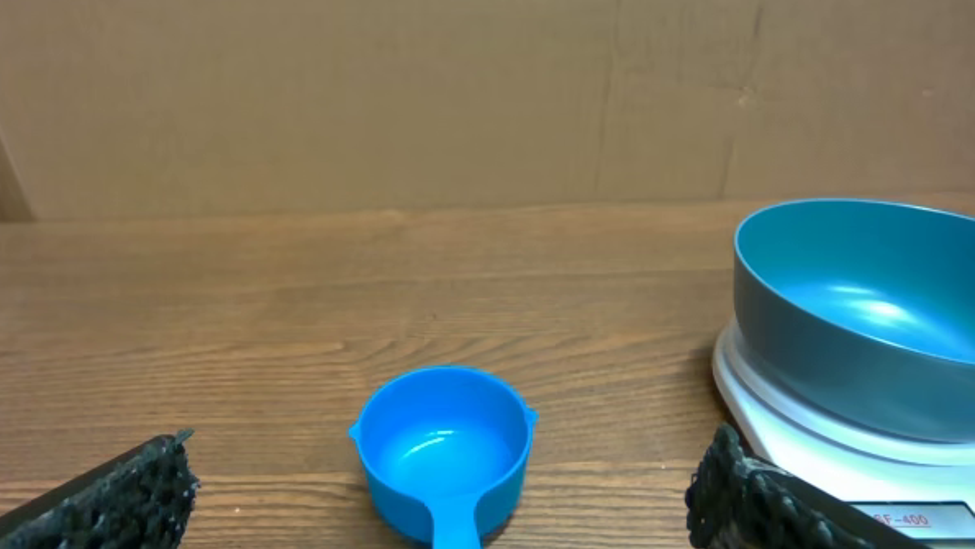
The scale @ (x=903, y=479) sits 0.278 meters from the gripper's fingertips.
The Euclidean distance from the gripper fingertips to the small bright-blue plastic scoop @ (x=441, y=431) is 0.218 meters.
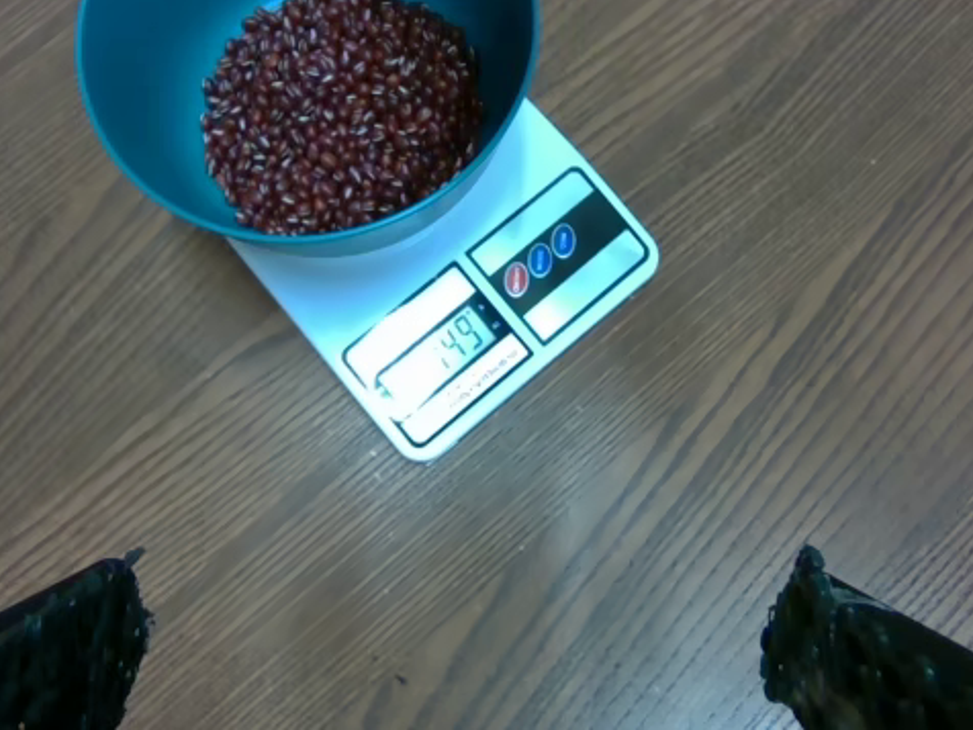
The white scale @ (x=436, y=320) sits 0.211 meters from the gripper's fingertips.
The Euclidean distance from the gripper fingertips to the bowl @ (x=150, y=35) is 0.271 meters.
